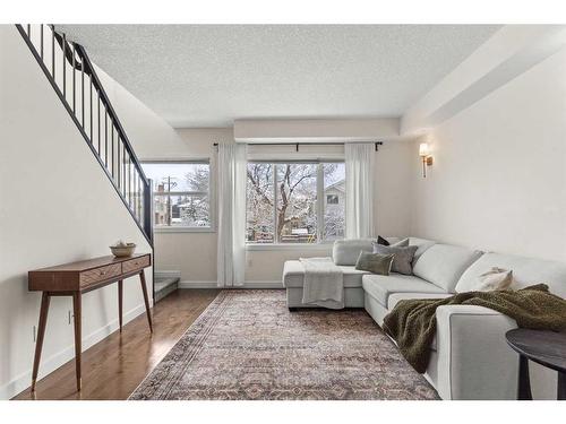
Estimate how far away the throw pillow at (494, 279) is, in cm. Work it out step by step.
Edges: (478, 279), (513, 279)
True size ≈ 25.7 cm
Size in pixels = 513 − 478 = 35 px
Focal length ≈ 340 px
Depth = focal length × true size / size in pixels = 340 × 25.7 / 35 = 249.7 cm
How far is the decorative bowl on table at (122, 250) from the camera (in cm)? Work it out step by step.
Edges: (109, 247), (136, 246)
True size ≈ 24.1 cm
Size in pixels = √((136 − 109)² + (247 − 246)²) = 27 px
Depth = focal length × true size / size in pixels = 340 × 24.1 / 27 = 303.5 cm
